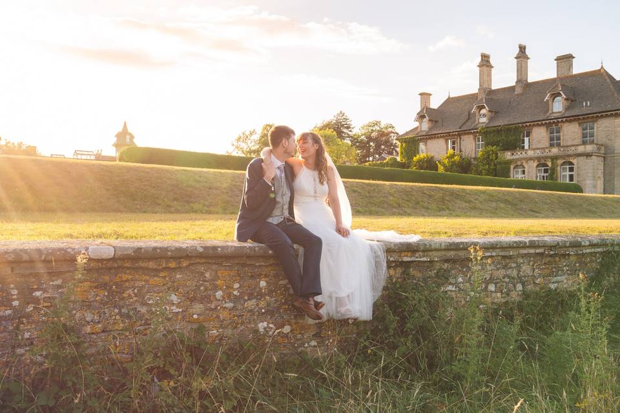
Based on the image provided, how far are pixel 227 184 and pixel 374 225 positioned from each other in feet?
23.5

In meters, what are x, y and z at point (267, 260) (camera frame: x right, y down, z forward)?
(-0.40, 0.51, 4.82)

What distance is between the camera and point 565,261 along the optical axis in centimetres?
746

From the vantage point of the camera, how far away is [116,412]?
3770 mm

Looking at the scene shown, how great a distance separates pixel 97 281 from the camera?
4066 mm

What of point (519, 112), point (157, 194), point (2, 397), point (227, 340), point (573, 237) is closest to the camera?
point (2, 397)

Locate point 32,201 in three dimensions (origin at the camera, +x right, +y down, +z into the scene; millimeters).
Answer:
(-7086, -124, 12906)

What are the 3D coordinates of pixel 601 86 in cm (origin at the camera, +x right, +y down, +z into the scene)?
(2238, -920, 3878)

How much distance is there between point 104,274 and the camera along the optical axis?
409 cm

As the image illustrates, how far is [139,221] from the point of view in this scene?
10117 millimetres

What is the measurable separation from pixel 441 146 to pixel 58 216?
40.0 meters

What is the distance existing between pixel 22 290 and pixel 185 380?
4.67 ft

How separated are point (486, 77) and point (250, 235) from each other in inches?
1819

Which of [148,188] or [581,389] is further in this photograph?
[148,188]

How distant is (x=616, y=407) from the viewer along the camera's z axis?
4.57 m

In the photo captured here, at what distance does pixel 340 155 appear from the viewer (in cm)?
6025

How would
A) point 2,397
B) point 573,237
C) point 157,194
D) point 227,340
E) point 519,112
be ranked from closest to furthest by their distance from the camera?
point 2,397, point 227,340, point 573,237, point 157,194, point 519,112

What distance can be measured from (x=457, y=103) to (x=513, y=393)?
4671 cm

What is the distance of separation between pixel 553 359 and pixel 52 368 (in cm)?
488

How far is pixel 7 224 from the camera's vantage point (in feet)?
29.3

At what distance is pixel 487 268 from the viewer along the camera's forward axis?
6.45 meters

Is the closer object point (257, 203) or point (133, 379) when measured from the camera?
point (133, 379)

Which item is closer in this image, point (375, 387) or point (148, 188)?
point (375, 387)
